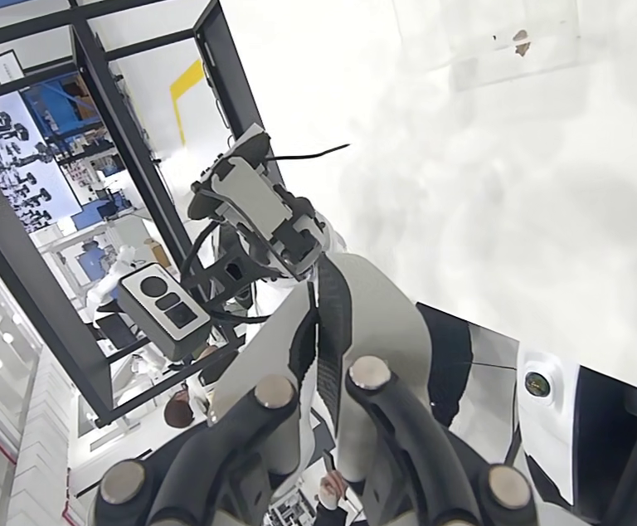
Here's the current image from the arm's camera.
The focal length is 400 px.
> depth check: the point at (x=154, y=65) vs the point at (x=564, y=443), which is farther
The point at (x=154, y=65).
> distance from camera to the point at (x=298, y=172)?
57.0 centimetres.
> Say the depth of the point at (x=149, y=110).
350.3 centimetres.
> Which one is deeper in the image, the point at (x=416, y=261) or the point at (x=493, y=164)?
The point at (x=416, y=261).
